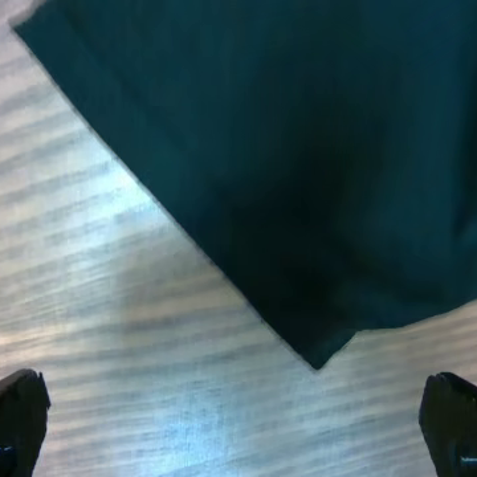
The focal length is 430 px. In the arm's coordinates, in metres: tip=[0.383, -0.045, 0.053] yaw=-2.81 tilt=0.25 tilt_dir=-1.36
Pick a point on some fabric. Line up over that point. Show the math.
Fabric: pixel (394, 150)
Spot straight below the gripper: (228, 302)
Error right in the picture ≈ 0.056 m
Error up in the picture ≈ 0.055 m
Picture right, in the arm's axes = (cos(yaw), sin(yaw)) = (cos(-2.81), sin(-2.81)) = (-0.946, -0.326)
Picture up, in the arm's axes = (-sin(yaw), cos(yaw)) = (0.326, -0.946)
Move = error right · picture right + error up · picture up = 0.056 · (-0.946, -0.326) + 0.055 · (0.326, -0.946) = (-0.035, -0.070) m
New position = tip + move = (0.383, -0.045) + (-0.035, -0.070) = (0.348, -0.115) m
Length of the move = √((-0.035)² + (-0.070)²) = 0.078 m
Already lined up (within 0.02 m)? 0.078 ≥ 0.02, so no
